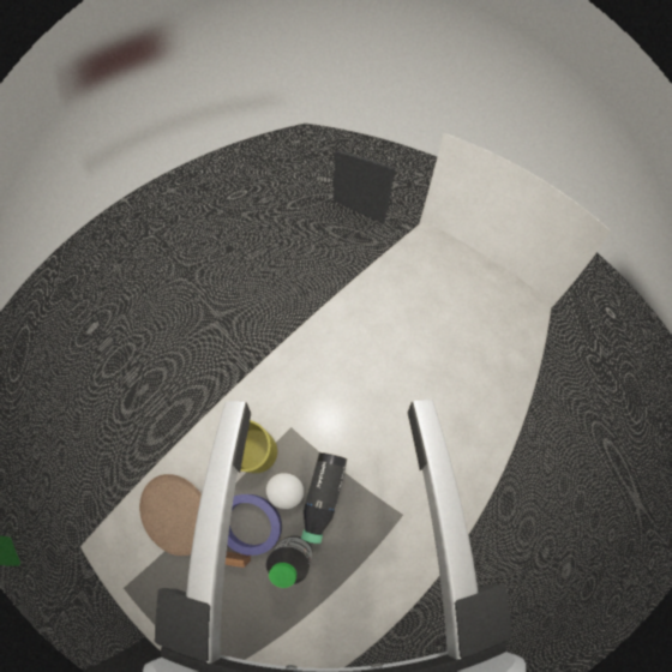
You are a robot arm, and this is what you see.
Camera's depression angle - 58 degrees
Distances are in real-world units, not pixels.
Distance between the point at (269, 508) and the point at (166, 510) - 201 millimeters
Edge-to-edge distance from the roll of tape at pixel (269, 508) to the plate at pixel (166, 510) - 14 millimeters
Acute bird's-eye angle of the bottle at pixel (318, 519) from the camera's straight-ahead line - 10 degrees
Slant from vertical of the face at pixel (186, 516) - 90 degrees
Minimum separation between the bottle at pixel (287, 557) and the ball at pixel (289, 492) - 50 millimeters
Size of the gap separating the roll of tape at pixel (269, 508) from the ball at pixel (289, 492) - 7 millimeters
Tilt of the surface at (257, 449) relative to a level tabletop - 0 degrees
